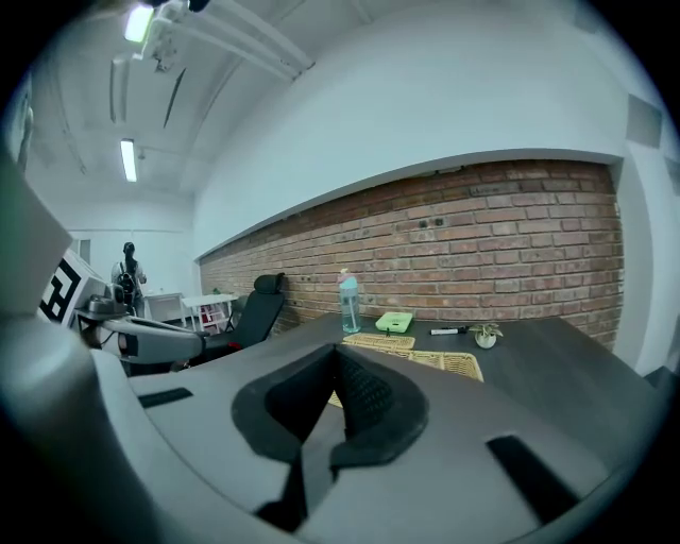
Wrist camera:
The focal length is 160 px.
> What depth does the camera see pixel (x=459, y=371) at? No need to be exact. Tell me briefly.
Approximately 27 cm.
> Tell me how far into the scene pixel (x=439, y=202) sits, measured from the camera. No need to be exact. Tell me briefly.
Close to 63 cm.
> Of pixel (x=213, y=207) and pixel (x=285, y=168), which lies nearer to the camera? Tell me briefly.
Pixel (x=285, y=168) is closer.
